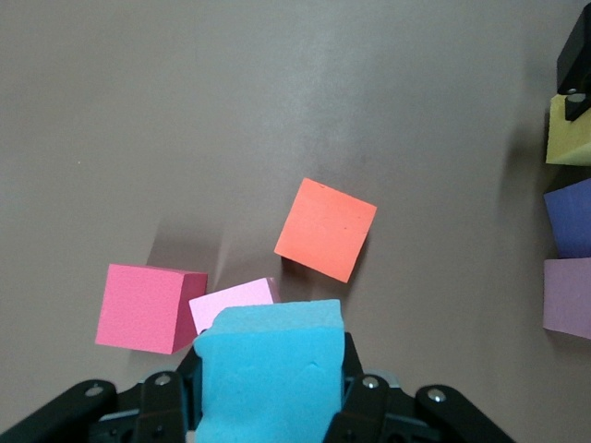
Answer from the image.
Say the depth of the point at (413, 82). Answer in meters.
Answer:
0.338
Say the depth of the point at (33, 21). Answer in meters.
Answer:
0.363
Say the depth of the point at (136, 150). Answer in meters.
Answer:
0.343
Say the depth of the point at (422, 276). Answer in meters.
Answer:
0.317
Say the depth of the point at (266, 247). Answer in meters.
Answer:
0.327
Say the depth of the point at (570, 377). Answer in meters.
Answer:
0.302
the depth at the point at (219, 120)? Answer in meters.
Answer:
0.343
